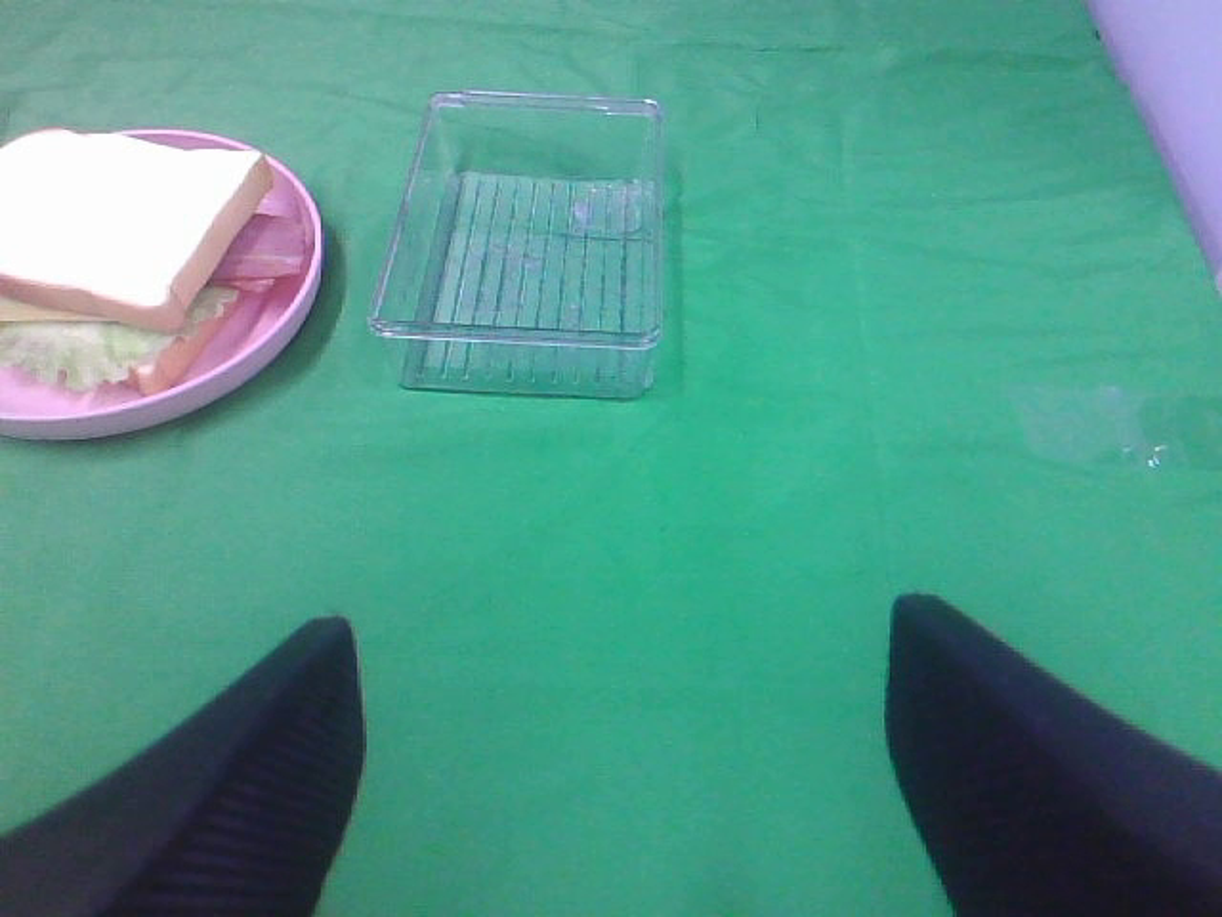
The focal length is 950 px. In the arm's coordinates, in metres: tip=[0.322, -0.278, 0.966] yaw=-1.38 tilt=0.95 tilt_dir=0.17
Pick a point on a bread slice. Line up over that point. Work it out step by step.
Bread slice: at (117, 224)
Spot straight below the gripper: (573, 914)
Offset right in the picture ≈ -0.211 m
Offset up in the picture ≈ 0.283 m
Picture right, in the arm's axes = (cos(yaw), sin(yaw)) = (cos(-1.38), sin(-1.38)) = (0.190, -0.982)
Picture up, in the arm's axes = (-sin(yaw), cos(yaw)) = (0.982, 0.190)
Move = offset right × picture right + offset up × picture up = -0.211 × (0.190, -0.982) + 0.283 × (0.982, 0.190) = (0.238, 0.261) m
Goal = tip + move = (0.322, -0.278) + (0.238, 0.261) = (0.560, -0.017) m
Distance to move = √(0.238² + 0.261²) = 0.353 m
Lined up before the move (within 0.02 m)? 0.353 ≥ 0.02, so no
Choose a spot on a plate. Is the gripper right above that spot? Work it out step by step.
Plate: at (35, 411)
Spot straight below the gripper: (573, 914)
Offset right in the picture ≈ -0.236 m
Offset up in the picture ≈ 0.200 m
Picture right, in the arm's axes = (cos(yaw), sin(yaw)) = (cos(-1.38), sin(-1.38)) = (0.190, -0.982)
Picture up, in the arm's axes = (-sin(yaw), cos(yaw)) = (0.982, 0.190)
Move = offset right × picture right + offset up × picture up = -0.236 × (0.190, -0.982) + 0.200 × (0.982, 0.190) = (0.152, 0.270) m
Goal = tip + move = (0.322, -0.278) + (0.152, 0.270) = (0.474, -0.008) m
Distance to move = √(0.152² + 0.270²) = 0.310 m
Lined up (within 0.02 m)? 0.310 ≥ 0.02, so no
